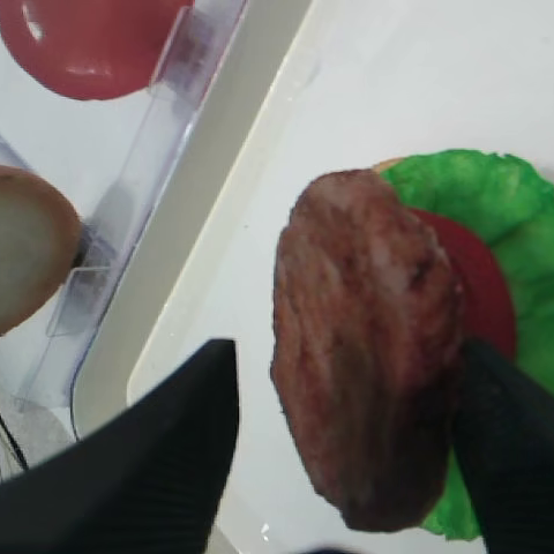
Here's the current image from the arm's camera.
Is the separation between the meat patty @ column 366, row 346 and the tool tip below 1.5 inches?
yes
